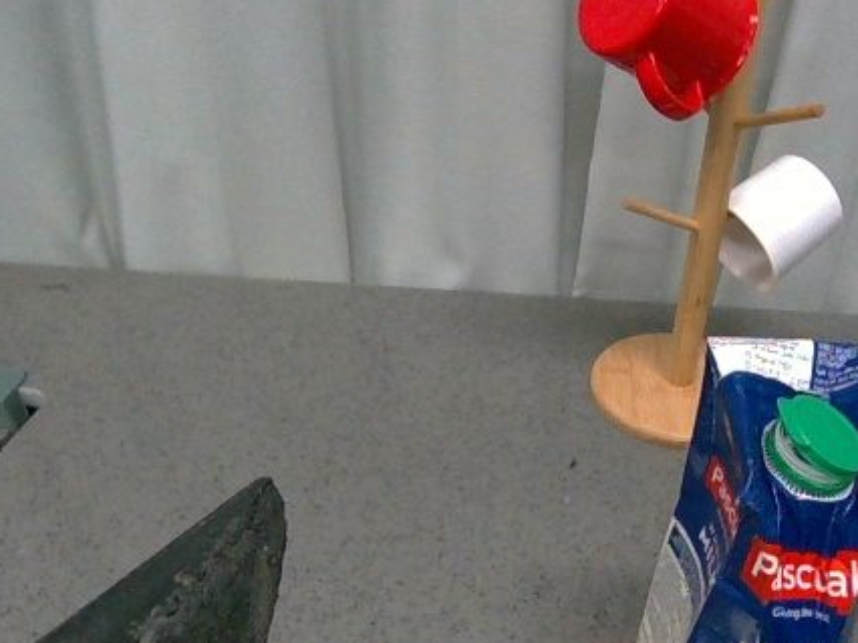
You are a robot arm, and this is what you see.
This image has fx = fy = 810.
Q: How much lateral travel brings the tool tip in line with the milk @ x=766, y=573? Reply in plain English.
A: The TCP must translate sideways to align with the milk @ x=766, y=573, by 6.0cm right.
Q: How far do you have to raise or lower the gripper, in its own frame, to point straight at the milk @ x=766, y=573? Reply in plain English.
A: The vertical component of the milk @ x=766, y=573's offset from the gripper axis, in the wrist image, is 11.3cm down.
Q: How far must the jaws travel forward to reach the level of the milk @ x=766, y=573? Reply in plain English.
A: Only counting the approach direction, the milk @ x=766, y=573 is forward of the fingertip plane by 10.3cm.
